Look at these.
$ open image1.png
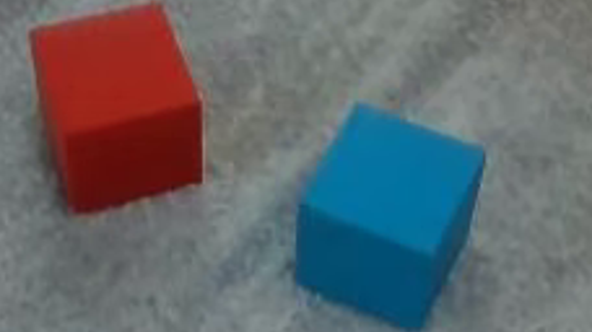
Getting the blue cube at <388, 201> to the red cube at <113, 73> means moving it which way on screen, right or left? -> left
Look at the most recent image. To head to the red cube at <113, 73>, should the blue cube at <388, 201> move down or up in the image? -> up
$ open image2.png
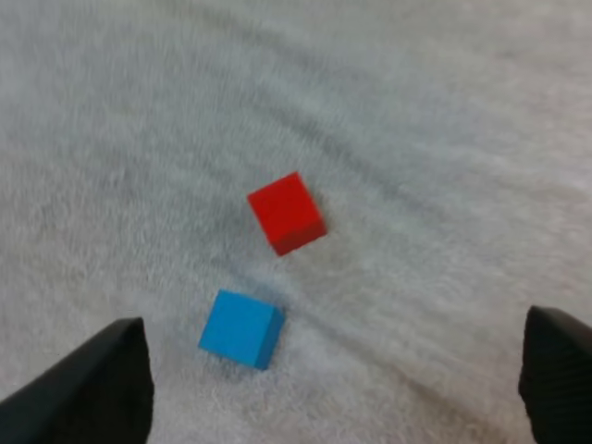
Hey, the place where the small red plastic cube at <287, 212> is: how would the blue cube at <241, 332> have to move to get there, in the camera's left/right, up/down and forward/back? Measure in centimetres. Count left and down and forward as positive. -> [-2.7, -7.5, +2.7]
